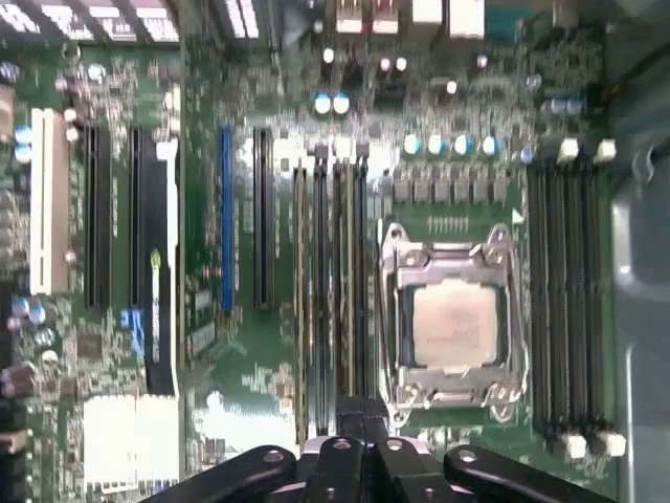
### how far away is the point at (63, 275) from the camera in this shot
a. 4.7 inches
b. 7.8 inches
b

### What is the distance between the camera and the point at (499, 222)?
a. 8.6 inches
b. 3.5 inches
c. 5.5 inches
a

### Estimate depth: the point at (459, 145).
a. 8.4 inches
b. 4.3 inches
c. 16.5 inches
a

### what depth is the point at (376, 203) at
a. 8.5 inches
b. 16.8 inches
c. 33.2 inches
a

### Give me the depth of the point at (416, 355).
a. 8.2 inches
b. 4.8 inches
c. 1.7 inches
d. 2.9 inches
a

